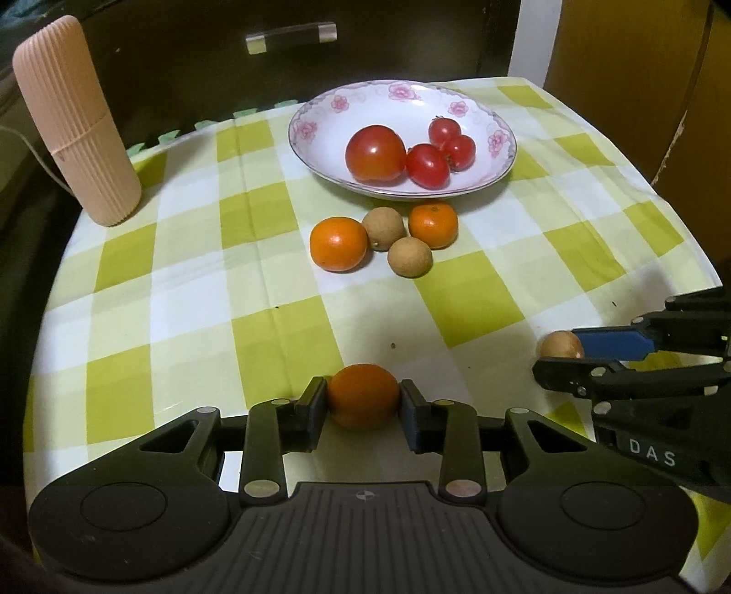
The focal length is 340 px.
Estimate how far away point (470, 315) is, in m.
0.189
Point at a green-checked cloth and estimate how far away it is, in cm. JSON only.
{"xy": [199, 302], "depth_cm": 19.0}
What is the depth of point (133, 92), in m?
0.240
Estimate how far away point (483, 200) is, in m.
0.236
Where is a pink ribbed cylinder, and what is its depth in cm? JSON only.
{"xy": [95, 166], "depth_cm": 17.6}
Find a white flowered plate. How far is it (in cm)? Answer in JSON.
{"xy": [323, 126], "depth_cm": 26.0}
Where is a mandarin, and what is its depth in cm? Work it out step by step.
Location: (338, 240)
Endpoints: (309, 244), (368, 244)
Size in pixels = 368 − 309 = 59 px
Actual size ≈ 3.3 cm
Depth = focal length × actual size ÷ size in pixels = 340 × 3.3 ÷ 59 = 19.0 cm
